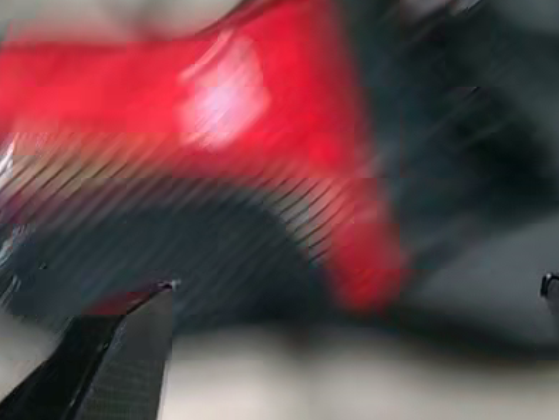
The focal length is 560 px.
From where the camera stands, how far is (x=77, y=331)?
7.7 cm

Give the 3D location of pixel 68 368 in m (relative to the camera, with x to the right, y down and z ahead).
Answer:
(-0.026, 0.020, 0.069)

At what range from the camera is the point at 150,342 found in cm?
8.8

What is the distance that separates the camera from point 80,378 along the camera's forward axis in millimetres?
67

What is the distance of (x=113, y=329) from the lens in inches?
2.98

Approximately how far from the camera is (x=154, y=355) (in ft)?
0.29

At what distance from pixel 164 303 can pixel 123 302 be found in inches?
0.42

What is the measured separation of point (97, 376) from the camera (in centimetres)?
6.8

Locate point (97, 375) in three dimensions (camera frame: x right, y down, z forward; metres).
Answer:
(-0.022, 0.020, 0.068)

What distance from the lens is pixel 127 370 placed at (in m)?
0.08

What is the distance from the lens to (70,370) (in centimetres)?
6.9

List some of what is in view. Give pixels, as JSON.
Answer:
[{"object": "red panel", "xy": [194, 131]}]
